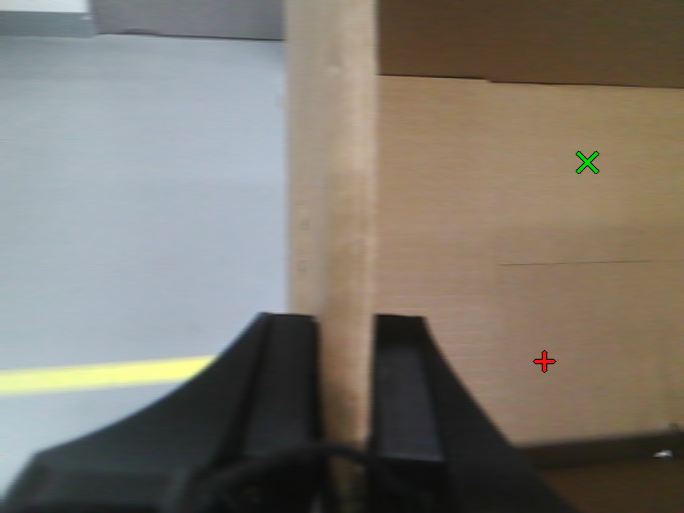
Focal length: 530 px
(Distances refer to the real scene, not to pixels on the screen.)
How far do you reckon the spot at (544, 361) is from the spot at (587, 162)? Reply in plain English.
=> 149mm
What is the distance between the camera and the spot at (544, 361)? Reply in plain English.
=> 335mm, roughly.
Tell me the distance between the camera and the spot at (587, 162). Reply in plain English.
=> I'd say 383mm.
